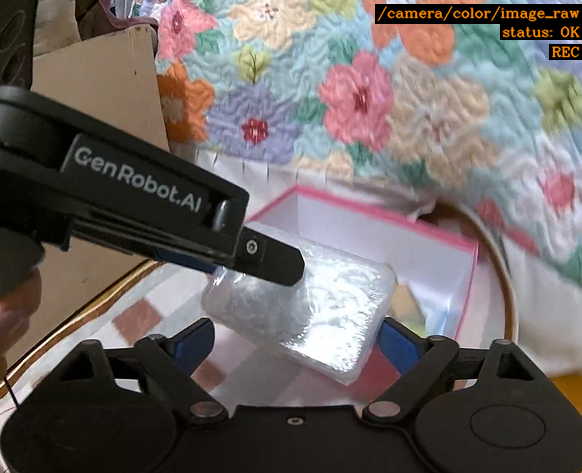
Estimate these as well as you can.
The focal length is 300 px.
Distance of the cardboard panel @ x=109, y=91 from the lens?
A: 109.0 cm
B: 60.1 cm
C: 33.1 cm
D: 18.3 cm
C
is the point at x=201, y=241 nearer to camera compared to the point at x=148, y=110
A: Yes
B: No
A
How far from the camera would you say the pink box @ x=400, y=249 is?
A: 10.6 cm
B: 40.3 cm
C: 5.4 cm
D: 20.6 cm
B
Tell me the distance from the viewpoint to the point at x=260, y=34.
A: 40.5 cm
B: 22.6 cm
A
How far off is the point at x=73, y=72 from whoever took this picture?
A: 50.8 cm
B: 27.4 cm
B
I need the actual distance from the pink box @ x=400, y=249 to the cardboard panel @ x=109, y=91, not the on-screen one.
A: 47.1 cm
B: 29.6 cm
A
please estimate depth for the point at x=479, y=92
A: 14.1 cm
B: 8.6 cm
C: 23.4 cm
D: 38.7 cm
C
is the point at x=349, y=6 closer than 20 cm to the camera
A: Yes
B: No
B
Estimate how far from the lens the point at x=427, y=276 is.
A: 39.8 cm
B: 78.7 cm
A
